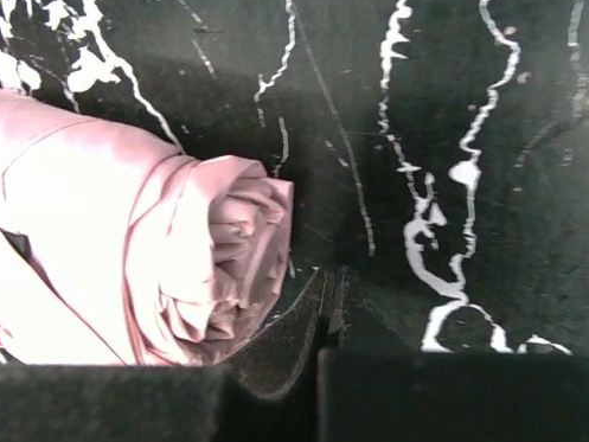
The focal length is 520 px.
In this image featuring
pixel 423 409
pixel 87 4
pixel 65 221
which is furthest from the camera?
pixel 87 4

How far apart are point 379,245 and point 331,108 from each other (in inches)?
1.70

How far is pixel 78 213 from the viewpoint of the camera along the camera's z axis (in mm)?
122

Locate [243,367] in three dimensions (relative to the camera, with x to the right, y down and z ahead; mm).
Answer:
(-7, 22, 80)

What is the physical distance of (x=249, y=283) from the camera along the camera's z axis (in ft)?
0.43

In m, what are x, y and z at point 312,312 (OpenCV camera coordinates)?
(0.004, 0.019, 0.108)

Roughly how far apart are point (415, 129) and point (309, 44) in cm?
3.4

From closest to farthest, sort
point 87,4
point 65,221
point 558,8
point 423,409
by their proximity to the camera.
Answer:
point 423,409
point 558,8
point 65,221
point 87,4

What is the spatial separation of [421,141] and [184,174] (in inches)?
2.32

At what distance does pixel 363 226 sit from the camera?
150mm

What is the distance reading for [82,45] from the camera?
6.10 inches

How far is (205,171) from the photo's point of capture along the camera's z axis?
0.406 ft

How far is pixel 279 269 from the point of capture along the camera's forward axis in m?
0.15

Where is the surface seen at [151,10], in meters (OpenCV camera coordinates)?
(-0.037, -0.056, 0.141)

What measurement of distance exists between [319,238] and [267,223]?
0.03 meters

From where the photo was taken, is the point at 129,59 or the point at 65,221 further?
the point at 129,59

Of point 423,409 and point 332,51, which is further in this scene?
point 332,51

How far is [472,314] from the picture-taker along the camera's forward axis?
0.494 feet

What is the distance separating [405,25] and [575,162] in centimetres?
5.2

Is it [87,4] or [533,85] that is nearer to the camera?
[533,85]

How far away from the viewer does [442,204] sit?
13.6 centimetres

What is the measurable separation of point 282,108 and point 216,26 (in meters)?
0.03

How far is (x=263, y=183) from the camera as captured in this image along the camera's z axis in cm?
13.9
